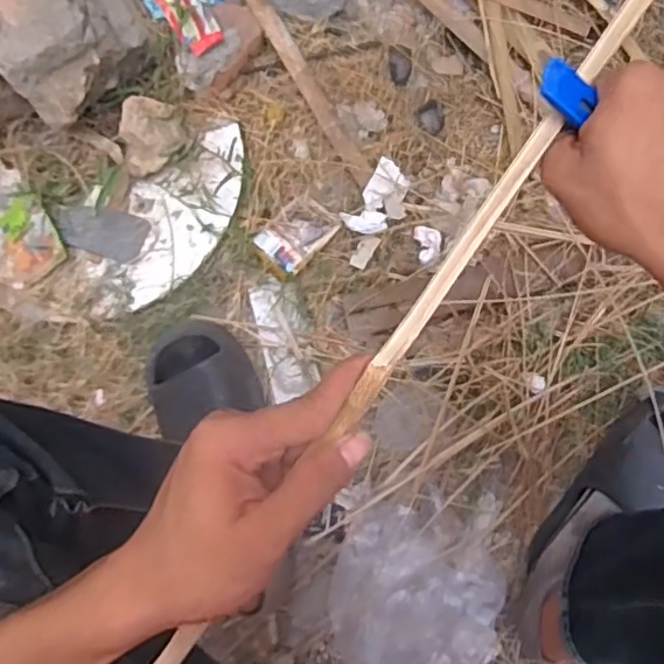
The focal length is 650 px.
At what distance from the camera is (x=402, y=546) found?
77.1 centimetres

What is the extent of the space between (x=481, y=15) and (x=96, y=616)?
2.517ft

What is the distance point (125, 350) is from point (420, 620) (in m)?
0.473

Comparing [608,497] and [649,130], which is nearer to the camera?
[649,130]

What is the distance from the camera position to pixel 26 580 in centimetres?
42.3

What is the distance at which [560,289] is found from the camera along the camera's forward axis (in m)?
0.743

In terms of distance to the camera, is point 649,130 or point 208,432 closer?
point 649,130

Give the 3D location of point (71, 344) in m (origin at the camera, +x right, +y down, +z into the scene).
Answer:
(-0.300, 0.005, 0.861)

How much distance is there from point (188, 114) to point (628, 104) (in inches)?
26.26

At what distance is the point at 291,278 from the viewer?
32.83 inches

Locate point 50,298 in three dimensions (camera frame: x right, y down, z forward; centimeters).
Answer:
(-33.1, -5.2, 87.0)

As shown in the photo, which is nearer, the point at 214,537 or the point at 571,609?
the point at 214,537

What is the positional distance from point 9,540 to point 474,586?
19.84 inches

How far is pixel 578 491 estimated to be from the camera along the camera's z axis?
2.371 feet

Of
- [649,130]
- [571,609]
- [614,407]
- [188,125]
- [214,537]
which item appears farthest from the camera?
[188,125]

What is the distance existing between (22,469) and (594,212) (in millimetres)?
362

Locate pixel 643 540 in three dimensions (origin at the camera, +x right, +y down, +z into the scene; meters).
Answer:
(0.276, 0.179, 0.557)

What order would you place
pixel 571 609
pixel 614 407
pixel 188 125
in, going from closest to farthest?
pixel 571 609 → pixel 614 407 → pixel 188 125

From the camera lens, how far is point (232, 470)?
0.319 metres

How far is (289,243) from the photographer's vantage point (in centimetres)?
83.6

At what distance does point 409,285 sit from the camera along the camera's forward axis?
80.6 cm

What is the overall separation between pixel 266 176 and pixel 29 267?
0.310m

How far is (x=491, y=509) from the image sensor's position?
777 millimetres
